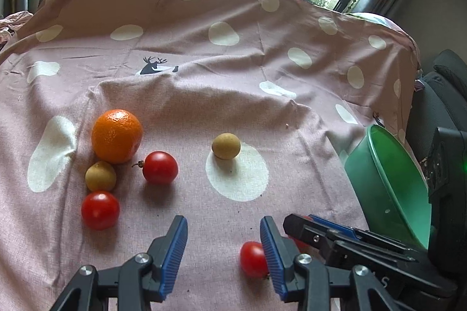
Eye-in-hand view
Q1. quick depth q: does the pink spotted cloth at (205,52) need to go farther from the cam or closer to the cam to get to the red tomato at (100,207)?
A1. closer

Q2. For the red tomato at (100,207) to end up at the pink spotted cloth at (205,52), does it shift right or left?
A2. right

Q3. Hey, quick question: would the small tan fruit at (225,145) be narrow enough for the gripper if the fingers open to 50 millimeters? Reply YES or NO.
A3. YES

Q4. To put the small tan fruit at (225,145) where the green bowl at (389,186) is, should it go right or left in the photo?
A4. right

Q5. In this wrist-camera image, is the small tan fruit at (225,145) farther from the camera than the pink spotted cloth at (205,52) or closer to it?
A5. closer

Q6. Direction in the image for moving the pink spotted cloth at (205,52) to the green bowl at (389,186)? Answer up or down.
A6. down

